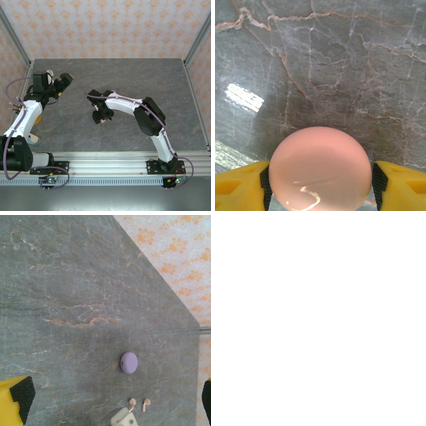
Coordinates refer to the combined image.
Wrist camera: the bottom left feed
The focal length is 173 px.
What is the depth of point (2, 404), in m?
0.071
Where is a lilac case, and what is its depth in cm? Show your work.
Position in the image: (128, 363)
Opposite edges: (128, 352), (128, 373)
Size in pixels = 373 - 352 = 21 px
Real size ≈ 4.8 cm
Depth = focal length * real size / size in pixels = 173 * 4.8 / 21 = 39.5 cm
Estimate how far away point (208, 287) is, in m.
0.605
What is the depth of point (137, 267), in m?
0.489
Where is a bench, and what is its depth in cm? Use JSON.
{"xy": [43, 303], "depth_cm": 27.6}
